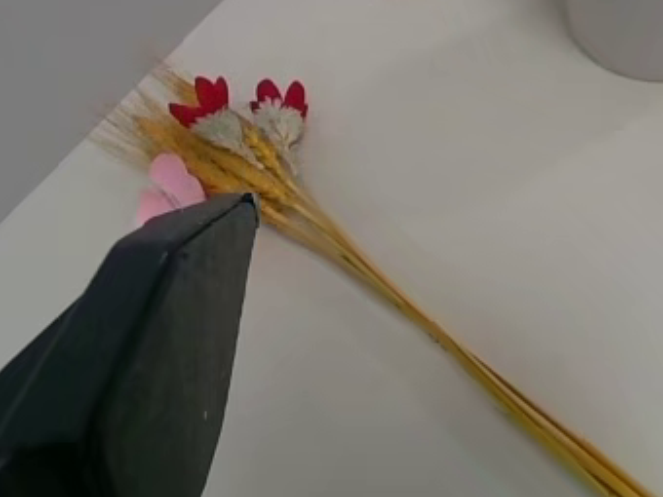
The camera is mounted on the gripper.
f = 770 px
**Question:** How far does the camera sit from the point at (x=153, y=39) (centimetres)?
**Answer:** 37.6 cm

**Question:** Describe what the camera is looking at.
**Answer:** A bundle of golden dried stalks with bristly heads lies diagonally across a white surface, with red and pink petal-like pieces near its top. A dark gripper finger reaches in from the lower left, and part of a pale grey rounded object shows in the upper right corner.

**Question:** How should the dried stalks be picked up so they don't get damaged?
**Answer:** Gently, by the stems

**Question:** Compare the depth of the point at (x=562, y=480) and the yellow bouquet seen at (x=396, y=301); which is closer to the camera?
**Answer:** The point at (x=562, y=480)

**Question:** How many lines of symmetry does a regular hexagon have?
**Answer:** A regular hexagon has six lines of symmetry.

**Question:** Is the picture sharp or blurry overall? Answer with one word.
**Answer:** Blurry

